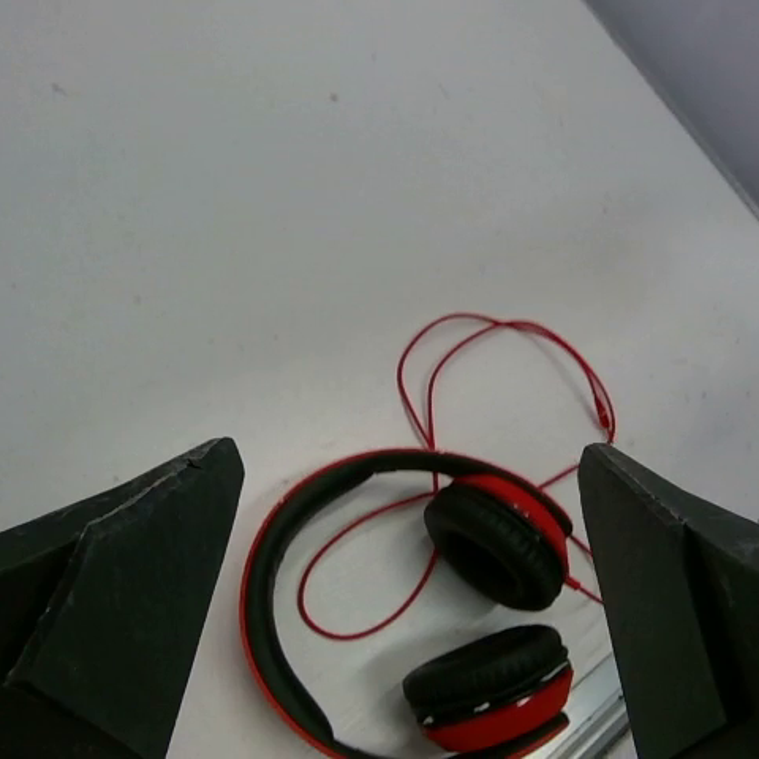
Quick check: the ear cup at (489, 544) wider than 2.2 inches?
A. No
B. Yes
=> B
What depth does the camera see the headphones at?
A. 6 inches
B. 12 inches
=> B
